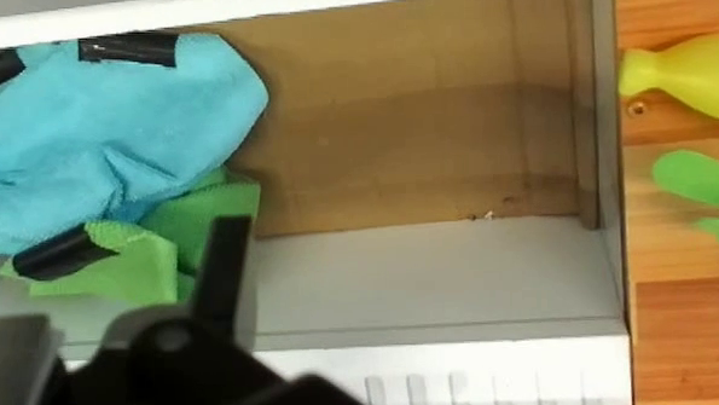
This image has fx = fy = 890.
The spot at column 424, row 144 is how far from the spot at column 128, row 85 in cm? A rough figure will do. 15 cm
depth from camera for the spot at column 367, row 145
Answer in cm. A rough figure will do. 45 cm
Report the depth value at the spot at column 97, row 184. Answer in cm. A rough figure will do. 39 cm
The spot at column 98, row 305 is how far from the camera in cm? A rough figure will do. 45 cm
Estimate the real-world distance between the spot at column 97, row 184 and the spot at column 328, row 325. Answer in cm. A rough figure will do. 12 cm
